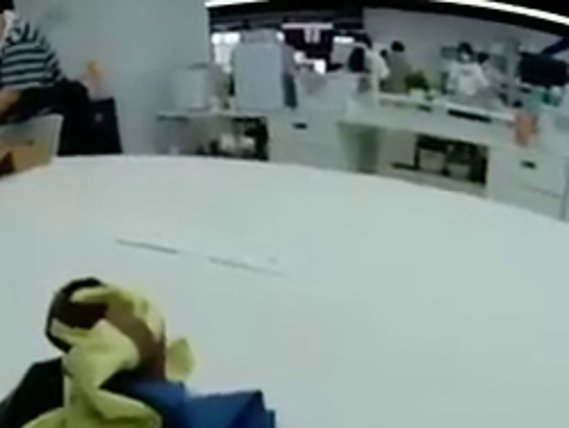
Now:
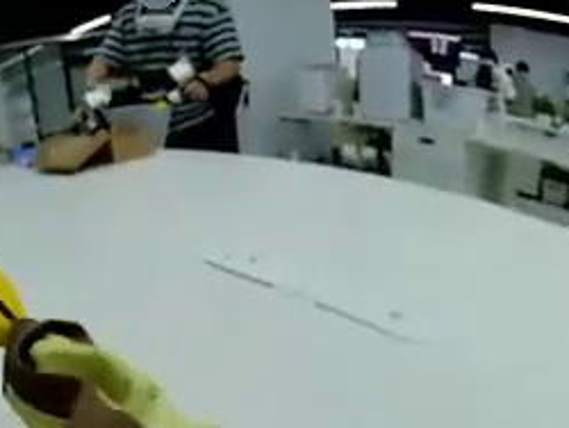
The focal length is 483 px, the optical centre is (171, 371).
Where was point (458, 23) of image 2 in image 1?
[333, 10]
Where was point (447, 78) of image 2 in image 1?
[320, 65]
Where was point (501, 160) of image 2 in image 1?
[375, 136]
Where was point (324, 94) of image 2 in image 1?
[201, 91]
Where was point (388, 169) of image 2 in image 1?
[265, 155]
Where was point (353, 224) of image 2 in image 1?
[235, 200]
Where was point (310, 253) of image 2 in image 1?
[201, 225]
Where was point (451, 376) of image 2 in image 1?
[320, 292]
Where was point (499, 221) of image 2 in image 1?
[369, 187]
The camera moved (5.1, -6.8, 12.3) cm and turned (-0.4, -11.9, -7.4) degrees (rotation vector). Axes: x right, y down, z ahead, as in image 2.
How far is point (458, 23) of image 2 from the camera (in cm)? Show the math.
Match in image 1: (333, 10)
Lens distortion: too large to triangulate
Estimated depth ≈ 361.0 cm
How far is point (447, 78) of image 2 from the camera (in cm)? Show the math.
Match in image 1: (320, 65)
Lens distortion: too large to triangulate
Estimated depth ≈ 338.7 cm
